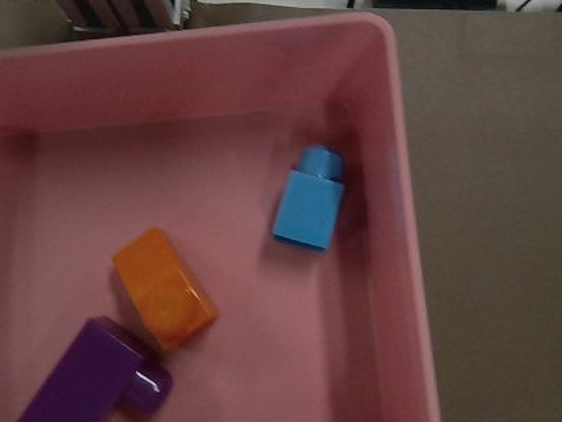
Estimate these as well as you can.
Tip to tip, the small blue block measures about two inches.
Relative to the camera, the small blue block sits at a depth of thirteen inches.
